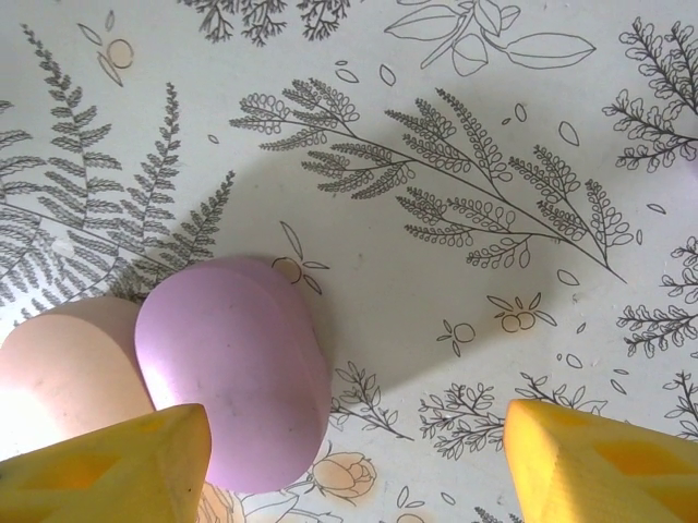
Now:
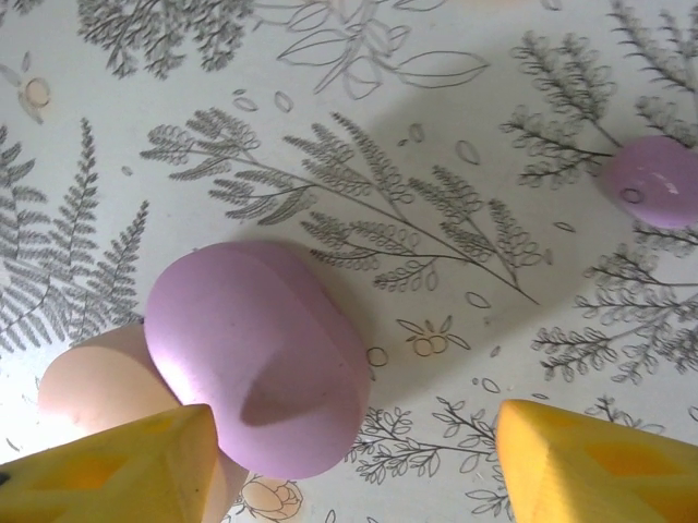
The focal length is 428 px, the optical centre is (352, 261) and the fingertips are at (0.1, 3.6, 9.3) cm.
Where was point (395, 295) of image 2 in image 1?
[487, 272]
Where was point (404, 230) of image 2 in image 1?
[500, 208]
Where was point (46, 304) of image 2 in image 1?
[112, 277]
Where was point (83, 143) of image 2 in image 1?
[167, 108]
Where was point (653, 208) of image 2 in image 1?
out of view
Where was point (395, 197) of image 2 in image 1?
[494, 175]
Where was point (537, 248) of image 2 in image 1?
[628, 229]
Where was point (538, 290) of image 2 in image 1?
[626, 269]
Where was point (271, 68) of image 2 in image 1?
[376, 40]
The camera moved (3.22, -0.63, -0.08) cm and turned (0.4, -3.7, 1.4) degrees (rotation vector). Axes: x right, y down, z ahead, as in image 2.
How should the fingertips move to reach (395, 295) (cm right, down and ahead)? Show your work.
Match in image 1: (487, 272)
Lens distortion: small
Without the rotation = (487, 272) rotated by (-0.4, 3.7, -1.4) degrees = (518, 272)
Disparity in x = 518 − 395 = 123 px
Pixels from centre = 518 − 352 = 166 px
Depth = (focal length × move right − pixels from centre × move ahead) / disparity = (428 × 3.22 − 166 × (-0.08)) / 123 = (1378.16 − (-13.28)) / 123 = 1391.44 / 123 = 11.3 cm
Right of the camera = (x − centre x) × depth / focal length = (395 − 352) × 11.3 / 428 = 1.1 cm
Down from the camera = (y − centre y) × depth / focal length = (295 − 261) × 11.3 / 428 = 0.9 cm
From the fingertips = (right, down, depth) − fingertips = (1.1, 0.9, 11.3) − (0.1, 3.6, 9.3) = (1.0, -2.7, 2.0) cm
Between the fingers? no
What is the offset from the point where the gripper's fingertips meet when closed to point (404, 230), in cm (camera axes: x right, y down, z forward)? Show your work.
Match in image 1: (500, 208)
Lens distortion: small
Without the rotation = (500, 208) rotated by (-0.4, 3.7, -1.4) degrees = (530, 206)
Disparity in x = 530 − 404 = 126 px
Pixels from centre = 530 − 352 = 178 px
Depth = (focal length × move right − pixels from centre × move ahead) / disparity = (428 × 3.22 − 178 × (-0.08)) / 126 = (1378.16 − (-14.24)) / 126 = 1392.4 / 126 = 11.1 cm
Right of the camera = (x − centre x) × depth / focal length = (404 − 352) × 11.1 / 428 = 1.3 cm
Down from the camera = (y − centre y) × depth / focal length = (230 − 261) × 11.1 / 428 = -0.8 cm
From the fingertips = (right, down, depth) − fingertips = (1.3, -0.8, 11.1) − (0.1, 3.6, 9.3) = (1.2, -4.4, 1.8) cm
Between the fingers? no
